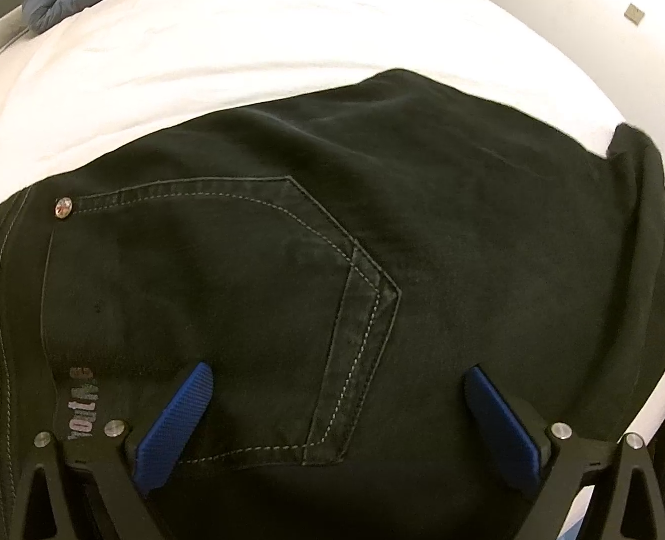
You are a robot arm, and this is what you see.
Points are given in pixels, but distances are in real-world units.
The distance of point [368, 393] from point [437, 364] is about 3.0 centimetres.
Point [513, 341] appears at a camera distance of 12.1 centimetres.
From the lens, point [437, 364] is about 11.3 centimetres away.
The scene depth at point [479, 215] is 13.9 centimetres.
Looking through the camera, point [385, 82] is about 16.2 centimetres away.
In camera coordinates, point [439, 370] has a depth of 11.2 centimetres.
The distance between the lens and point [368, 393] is 10.6 centimetres.
